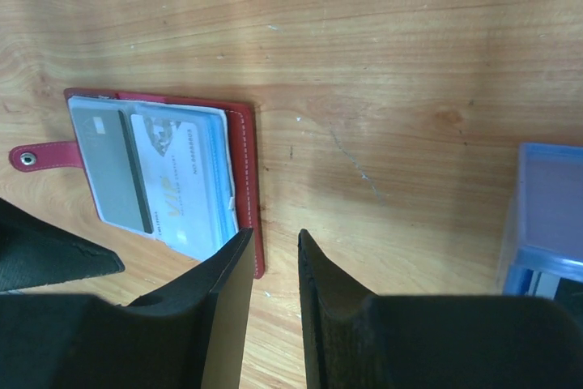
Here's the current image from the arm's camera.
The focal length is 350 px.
Prompt: Going 6 centimetres along the direction the fingers point: short of the card holder located at (57, 154) still?
Response: yes

Prompt: to reach the card holder located at (57, 154) do the jaws go right?
Response: no

